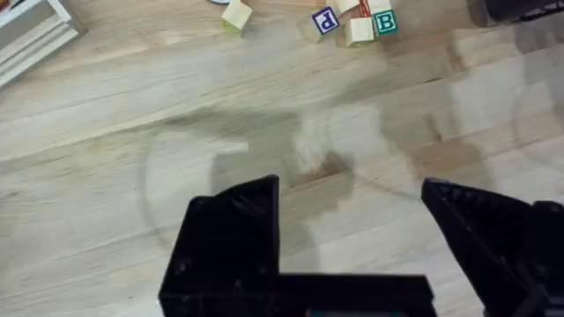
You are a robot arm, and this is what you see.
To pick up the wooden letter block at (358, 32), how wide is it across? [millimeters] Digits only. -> 37
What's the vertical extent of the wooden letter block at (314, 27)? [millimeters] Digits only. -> 32
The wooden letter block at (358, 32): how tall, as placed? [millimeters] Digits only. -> 31
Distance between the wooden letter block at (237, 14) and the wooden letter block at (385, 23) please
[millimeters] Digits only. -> 198
